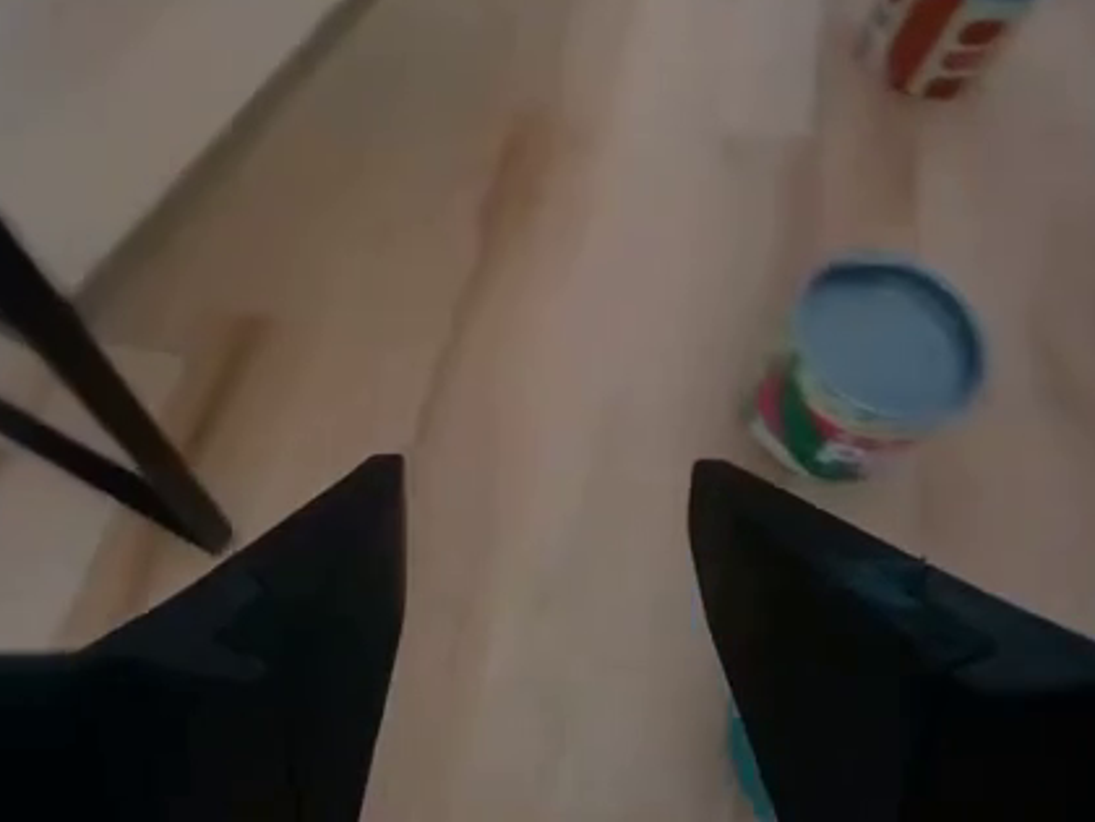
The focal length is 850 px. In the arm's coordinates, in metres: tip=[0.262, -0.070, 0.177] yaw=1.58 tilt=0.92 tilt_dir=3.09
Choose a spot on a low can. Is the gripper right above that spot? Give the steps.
Low can: at (879, 369)
Spot straight below the gripper: (479, 735)
Offset right in the image: about 0.127 m
Offset up in the image: about 0.103 m
Image right, in the arm's axes = (cos(yaw), sin(yaw)) = (cos(1.58), sin(1.58)) = (-0.009, 1.000)
Image up, in the arm's axes = (-sin(yaw), cos(yaw)) = (-1.000, -0.009)
Move = offset right * image right + offset up * image up = 0.127 * (-0.009, 1.000) + 0.103 * (-1.000, -0.009) = (-0.104, 0.126) m
Goal = tip + move = (0.262, -0.070) + (-0.104, 0.126) = (0.158, 0.056) m
Length of the move = sqrt((-0.104)^2 + 0.126^2) = 0.163 m
Lined up (within 0.02 m)? 0.163 >= 0.02, so no
